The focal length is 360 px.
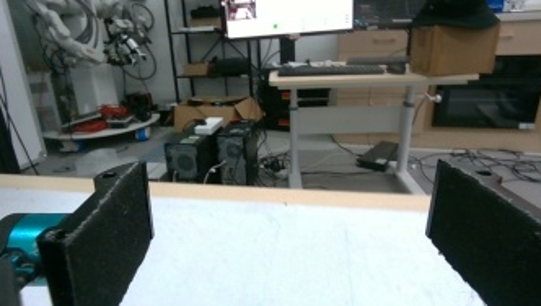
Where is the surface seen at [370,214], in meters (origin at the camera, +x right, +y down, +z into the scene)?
(0.115, 0.071, 0.412)

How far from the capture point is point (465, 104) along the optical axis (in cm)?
247.1

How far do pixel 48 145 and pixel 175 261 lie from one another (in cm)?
295.9

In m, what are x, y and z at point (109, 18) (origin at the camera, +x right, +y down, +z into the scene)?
(-1.416, -1.185, 3.079)

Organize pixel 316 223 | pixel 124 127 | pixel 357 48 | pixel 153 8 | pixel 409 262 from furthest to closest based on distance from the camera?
pixel 153 8, pixel 124 127, pixel 357 48, pixel 316 223, pixel 409 262

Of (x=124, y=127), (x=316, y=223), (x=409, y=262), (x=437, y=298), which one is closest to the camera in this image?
(x=437, y=298)

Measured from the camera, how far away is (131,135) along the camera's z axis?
3004 mm

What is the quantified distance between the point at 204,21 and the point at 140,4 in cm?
67.9

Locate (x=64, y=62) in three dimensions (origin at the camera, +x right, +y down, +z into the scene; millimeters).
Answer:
(-1659, -728, 2777)

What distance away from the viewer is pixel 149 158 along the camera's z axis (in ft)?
8.24

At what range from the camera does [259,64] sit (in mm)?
3293

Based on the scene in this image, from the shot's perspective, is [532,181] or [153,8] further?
[153,8]

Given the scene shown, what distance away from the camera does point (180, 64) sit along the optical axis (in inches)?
136.32

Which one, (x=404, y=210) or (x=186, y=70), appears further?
(x=186, y=70)

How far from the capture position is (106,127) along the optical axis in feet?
9.22

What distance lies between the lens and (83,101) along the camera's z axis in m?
2.92

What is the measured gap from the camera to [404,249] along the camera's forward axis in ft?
1.14

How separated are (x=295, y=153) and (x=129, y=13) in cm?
230.0

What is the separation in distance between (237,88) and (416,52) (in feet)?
6.95

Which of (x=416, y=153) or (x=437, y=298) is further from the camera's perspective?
(x=416, y=153)

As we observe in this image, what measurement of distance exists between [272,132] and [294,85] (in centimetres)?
163.7

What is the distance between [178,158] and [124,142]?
1459mm

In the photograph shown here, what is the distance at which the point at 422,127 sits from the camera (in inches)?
101.32
